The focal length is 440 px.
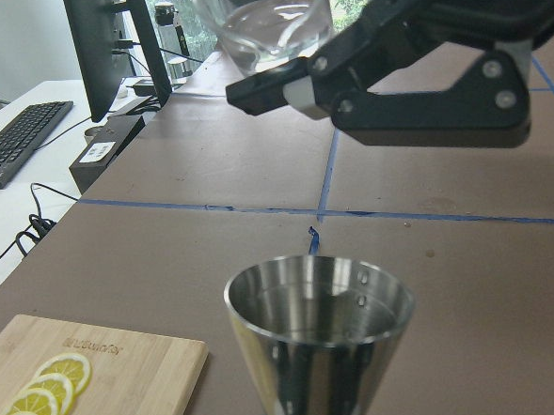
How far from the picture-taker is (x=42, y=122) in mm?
1197

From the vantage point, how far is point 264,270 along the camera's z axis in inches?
9.50

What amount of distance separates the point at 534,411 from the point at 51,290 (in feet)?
1.780

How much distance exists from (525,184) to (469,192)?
0.261 ft

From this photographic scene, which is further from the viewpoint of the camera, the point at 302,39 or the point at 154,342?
the point at 154,342

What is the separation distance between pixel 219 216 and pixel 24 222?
464 millimetres

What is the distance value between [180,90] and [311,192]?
1.776 ft

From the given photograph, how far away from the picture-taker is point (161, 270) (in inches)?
22.07

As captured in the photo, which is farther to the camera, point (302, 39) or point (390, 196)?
point (390, 196)

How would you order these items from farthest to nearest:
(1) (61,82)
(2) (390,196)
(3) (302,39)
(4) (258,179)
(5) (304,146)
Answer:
(1) (61,82)
(5) (304,146)
(4) (258,179)
(2) (390,196)
(3) (302,39)

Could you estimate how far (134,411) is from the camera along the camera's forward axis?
0.393 metres

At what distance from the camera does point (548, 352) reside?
41.2 cm

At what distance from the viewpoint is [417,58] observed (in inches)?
7.00

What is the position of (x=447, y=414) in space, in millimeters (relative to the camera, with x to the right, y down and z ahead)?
(147, 179, 378)

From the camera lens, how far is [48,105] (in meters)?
1.296

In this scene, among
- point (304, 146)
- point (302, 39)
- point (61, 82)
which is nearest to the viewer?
point (302, 39)

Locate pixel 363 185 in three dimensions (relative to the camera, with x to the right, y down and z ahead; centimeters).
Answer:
(13.0, -3.3, 65.8)

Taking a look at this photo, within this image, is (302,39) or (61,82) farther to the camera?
(61,82)

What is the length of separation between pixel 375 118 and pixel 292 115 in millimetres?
721

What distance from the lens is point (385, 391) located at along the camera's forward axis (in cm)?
40.1

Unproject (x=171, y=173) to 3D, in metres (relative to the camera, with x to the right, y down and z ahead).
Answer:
(-0.180, -0.059, 0.749)

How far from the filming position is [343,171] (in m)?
0.695

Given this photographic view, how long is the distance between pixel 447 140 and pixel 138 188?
637 mm
